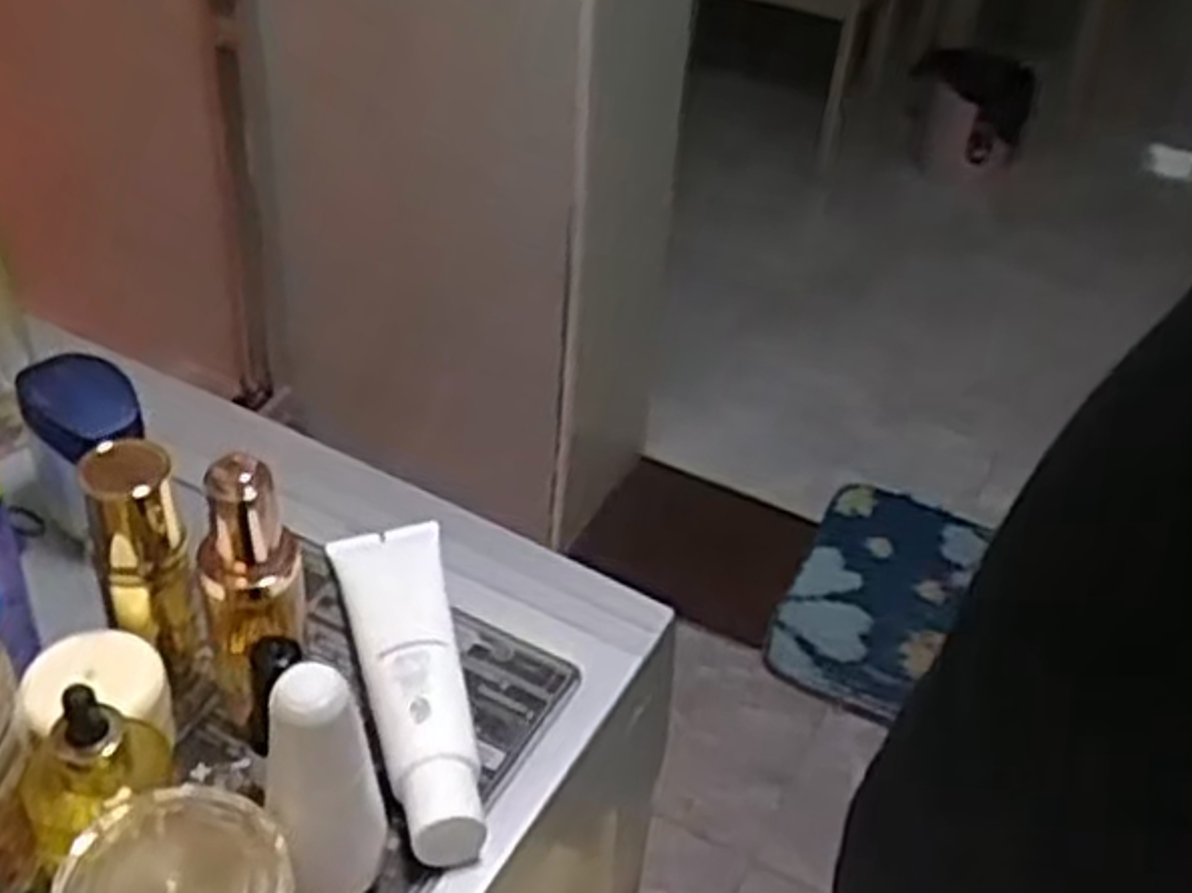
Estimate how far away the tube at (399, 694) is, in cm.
55.3
